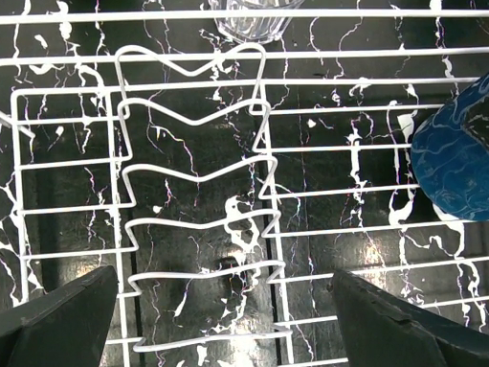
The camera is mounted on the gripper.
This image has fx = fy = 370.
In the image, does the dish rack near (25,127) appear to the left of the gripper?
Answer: Yes.
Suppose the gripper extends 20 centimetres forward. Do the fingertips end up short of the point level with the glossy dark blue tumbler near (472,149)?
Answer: No.
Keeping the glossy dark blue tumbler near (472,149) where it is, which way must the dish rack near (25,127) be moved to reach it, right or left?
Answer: Right.
